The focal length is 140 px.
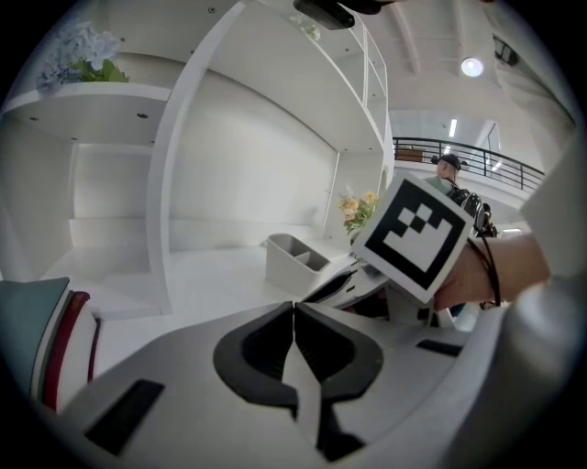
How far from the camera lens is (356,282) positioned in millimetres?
113

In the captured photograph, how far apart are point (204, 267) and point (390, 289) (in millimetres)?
325

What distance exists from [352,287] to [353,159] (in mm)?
726

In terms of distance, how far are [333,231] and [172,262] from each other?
0.702 meters

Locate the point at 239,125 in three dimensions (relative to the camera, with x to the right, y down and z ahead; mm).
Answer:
(-159, -324, 334)

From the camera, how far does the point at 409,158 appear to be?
313.5 centimetres

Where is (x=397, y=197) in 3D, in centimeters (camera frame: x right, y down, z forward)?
(6.4, -2.3, 7.2)

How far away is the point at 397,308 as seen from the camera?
0.071m

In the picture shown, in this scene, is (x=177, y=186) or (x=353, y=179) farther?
(x=353, y=179)

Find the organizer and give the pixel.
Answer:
[298,256]

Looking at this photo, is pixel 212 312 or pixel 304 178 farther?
pixel 304 178

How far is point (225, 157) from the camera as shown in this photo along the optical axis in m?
0.340

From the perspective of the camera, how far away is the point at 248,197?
42.9 centimetres

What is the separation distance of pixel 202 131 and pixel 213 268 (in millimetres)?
352

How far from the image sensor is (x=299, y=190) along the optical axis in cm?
57.9

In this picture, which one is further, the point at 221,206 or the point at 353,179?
the point at 353,179

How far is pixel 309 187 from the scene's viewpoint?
0.617m

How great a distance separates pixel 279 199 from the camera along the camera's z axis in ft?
1.703
